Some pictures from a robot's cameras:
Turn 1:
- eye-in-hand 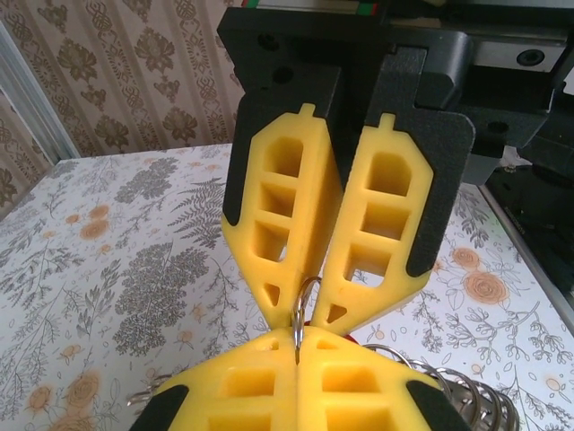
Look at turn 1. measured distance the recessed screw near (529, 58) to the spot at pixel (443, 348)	27.5 centimeters.
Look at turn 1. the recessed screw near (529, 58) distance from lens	9.4 centimeters.
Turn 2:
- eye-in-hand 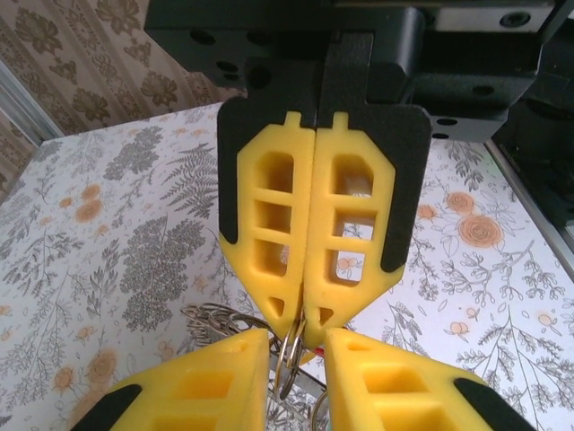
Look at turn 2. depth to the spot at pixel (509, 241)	33.4 centimeters.
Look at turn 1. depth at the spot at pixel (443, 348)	30.6 centimeters.
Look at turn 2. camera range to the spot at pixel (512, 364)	26.8 centimeters.
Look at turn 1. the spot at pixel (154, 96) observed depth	64.3 centimeters.
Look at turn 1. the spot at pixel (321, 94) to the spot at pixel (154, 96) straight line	63.3 centimeters.
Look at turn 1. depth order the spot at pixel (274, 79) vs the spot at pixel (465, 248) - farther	The spot at pixel (465, 248).
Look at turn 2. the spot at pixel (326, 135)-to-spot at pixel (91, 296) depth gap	30.9 centimeters.
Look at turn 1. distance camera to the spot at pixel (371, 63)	9.8 centimeters.
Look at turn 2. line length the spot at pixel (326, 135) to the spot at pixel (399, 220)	2.7 centimeters.
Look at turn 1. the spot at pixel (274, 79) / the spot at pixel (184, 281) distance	33.8 centimeters.
